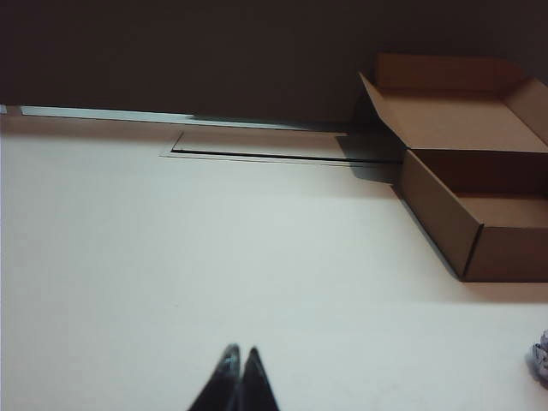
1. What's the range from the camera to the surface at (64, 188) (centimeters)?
The depth is 49.2 centimeters.
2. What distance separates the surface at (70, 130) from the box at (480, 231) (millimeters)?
That's roughly 648 millimeters.
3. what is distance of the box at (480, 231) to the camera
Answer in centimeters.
Somewhere near 34.0 centimeters.
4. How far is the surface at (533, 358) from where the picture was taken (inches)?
It's about 11.5 inches away.
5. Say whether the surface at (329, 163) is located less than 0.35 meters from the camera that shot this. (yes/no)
no
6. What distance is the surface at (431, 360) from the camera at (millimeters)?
It's 288 millimeters away.
